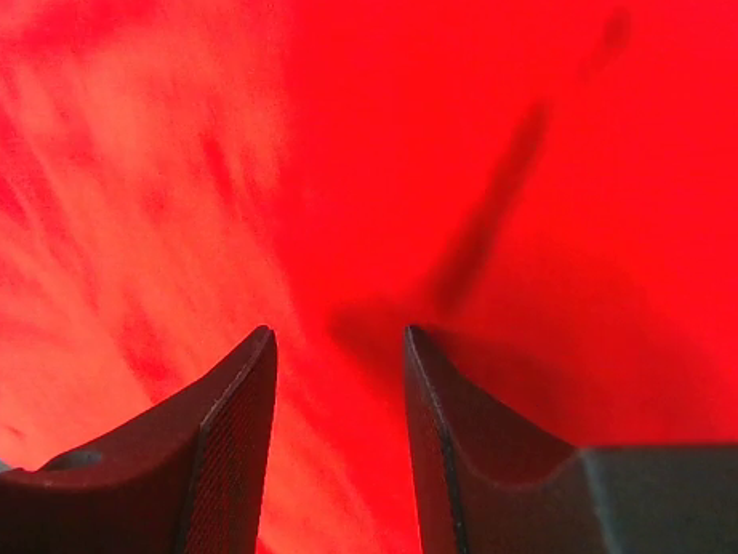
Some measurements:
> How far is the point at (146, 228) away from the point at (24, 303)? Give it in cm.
11.1
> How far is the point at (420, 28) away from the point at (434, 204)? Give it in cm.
3.4
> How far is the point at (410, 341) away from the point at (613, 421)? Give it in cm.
4.3
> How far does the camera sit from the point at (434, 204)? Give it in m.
0.128
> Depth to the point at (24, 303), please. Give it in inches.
10.4
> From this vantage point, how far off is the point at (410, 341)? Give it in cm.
13.4
